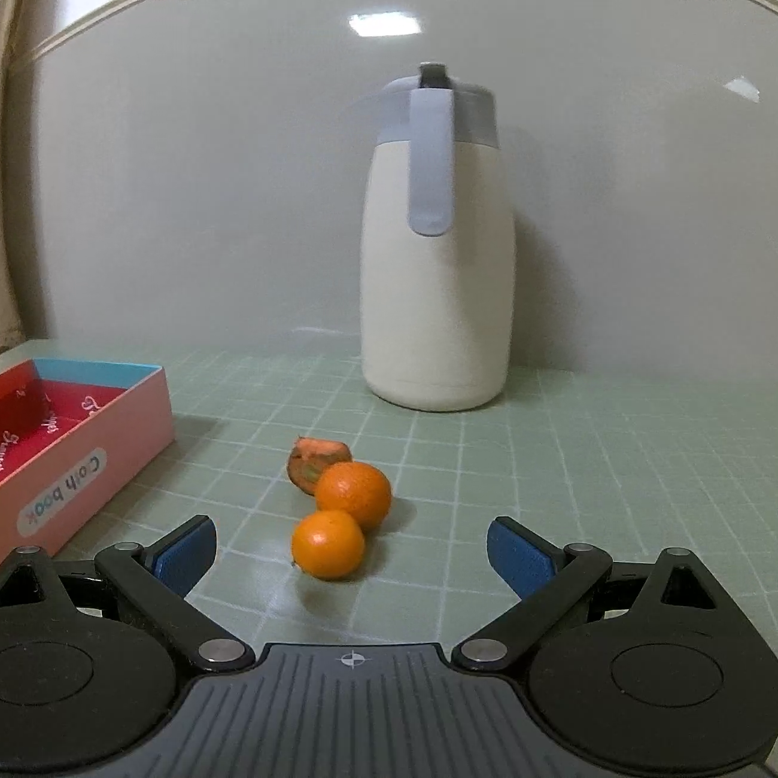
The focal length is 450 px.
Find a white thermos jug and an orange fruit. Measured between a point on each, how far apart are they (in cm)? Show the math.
White thermos jug: pixel (438, 214), depth: about 24.3 cm
Orange fruit: pixel (328, 538), depth: about 18.8 cm
Offset in the image plane: about 18.4 cm
Depth offset = 24.3 - 18.8 = 5.5 cm
Total distance = sqrt(offset in the image plane^2 + depth offset^2) = sqrt(18.4^2 + 5.5^2) = 19.2 cm
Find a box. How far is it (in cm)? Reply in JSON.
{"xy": [52, 417], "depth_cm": 34.6}
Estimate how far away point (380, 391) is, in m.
0.37
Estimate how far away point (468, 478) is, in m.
0.27
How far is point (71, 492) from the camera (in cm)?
21.4
